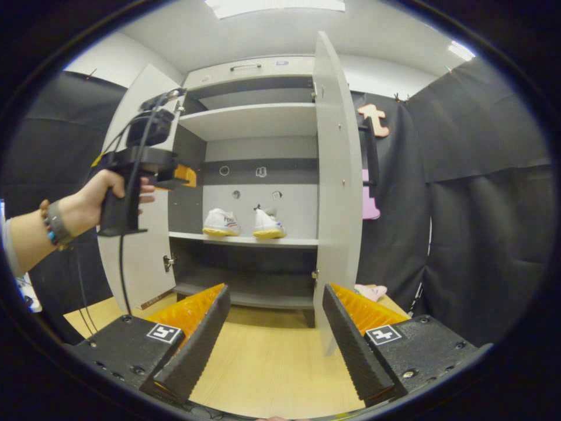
**the camera and the spot at 189,259 more than 1 m apart?**
no

**Taking the spot at 334,130 as the reference, how far behind it is the spot at 258,323 in depth?**
0.203 m

**Give the depth of the spot at 409,233 relative to the camera.**
0.922 m

**Between the spot at 402,209 and the spot at 316,347, what's closest to the camera?**
the spot at 316,347

**How far is the spot at 205,211 from where the picture was taken?**
0.783 m

**Can you estimate how far the spot at 189,259 is from the spot at 334,130?**
0.660 m

